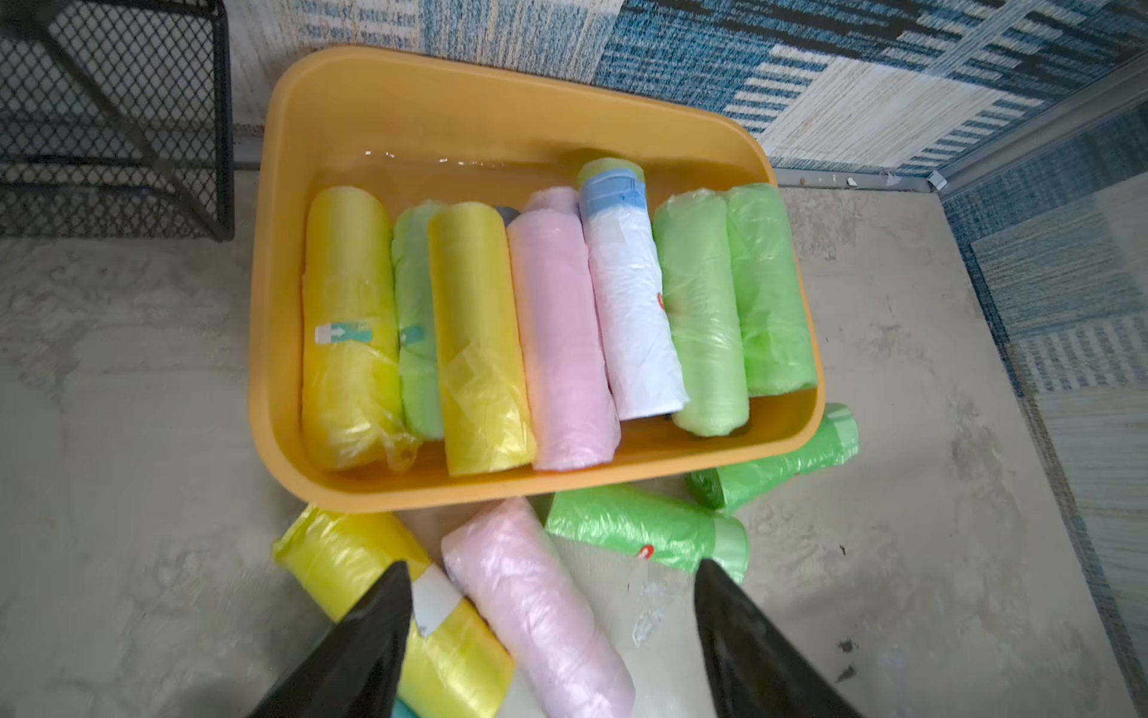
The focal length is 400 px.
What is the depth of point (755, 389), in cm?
25.9
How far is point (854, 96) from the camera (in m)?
0.375
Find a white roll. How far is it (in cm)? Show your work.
Location: (627, 298)
Endpoints: (602, 158), (654, 415)
Size in pixels = √((654 − 602)² + (415 − 158)²) = 262 px
Real size ≈ 15.2 cm
Distance from the camera = focal length × real size ÷ size in pixels = 400 × 15.2 ÷ 262 = 23.2 cm
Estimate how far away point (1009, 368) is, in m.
0.501
